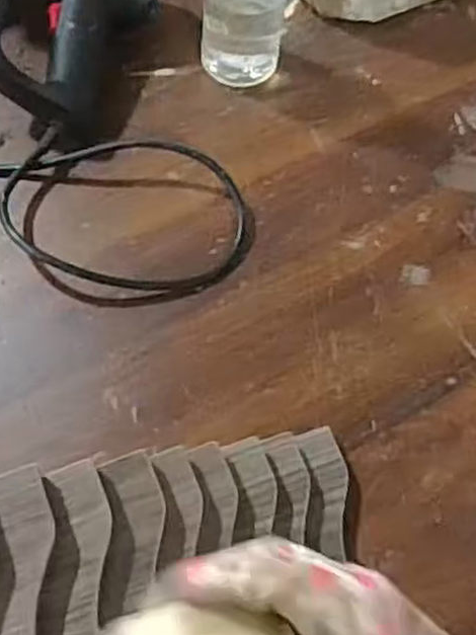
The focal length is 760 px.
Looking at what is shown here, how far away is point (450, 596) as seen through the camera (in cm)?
46.2

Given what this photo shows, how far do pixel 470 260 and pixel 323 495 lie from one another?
0.727 feet

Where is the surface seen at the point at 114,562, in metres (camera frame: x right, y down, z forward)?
(-0.060, 0.120, 0.370)

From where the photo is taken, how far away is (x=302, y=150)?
0.61 metres

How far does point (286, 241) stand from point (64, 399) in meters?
0.20

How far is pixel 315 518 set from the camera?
0.45 metres

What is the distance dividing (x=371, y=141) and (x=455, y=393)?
21.9 cm

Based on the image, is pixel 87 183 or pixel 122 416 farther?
pixel 87 183

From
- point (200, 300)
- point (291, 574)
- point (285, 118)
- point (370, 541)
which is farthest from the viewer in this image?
point (285, 118)

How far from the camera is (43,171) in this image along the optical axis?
0.57 m

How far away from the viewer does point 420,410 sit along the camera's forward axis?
1.694 feet

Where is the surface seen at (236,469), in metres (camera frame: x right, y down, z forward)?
(-0.001, 0.088, 0.439)

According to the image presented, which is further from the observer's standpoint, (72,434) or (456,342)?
(456,342)

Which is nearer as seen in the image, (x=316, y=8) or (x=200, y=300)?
(x=200, y=300)

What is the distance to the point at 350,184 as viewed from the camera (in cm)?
59.4

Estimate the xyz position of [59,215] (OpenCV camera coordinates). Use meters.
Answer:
(-0.134, -0.076, 0.560)

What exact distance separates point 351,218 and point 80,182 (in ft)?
0.69

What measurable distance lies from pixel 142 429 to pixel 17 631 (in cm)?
17.8

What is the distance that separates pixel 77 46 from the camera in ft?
1.88

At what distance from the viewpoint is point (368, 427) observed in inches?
20.00

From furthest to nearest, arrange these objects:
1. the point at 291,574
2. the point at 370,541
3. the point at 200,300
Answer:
1. the point at 200,300
2. the point at 370,541
3. the point at 291,574

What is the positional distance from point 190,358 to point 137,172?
163mm

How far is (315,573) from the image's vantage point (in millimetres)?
294
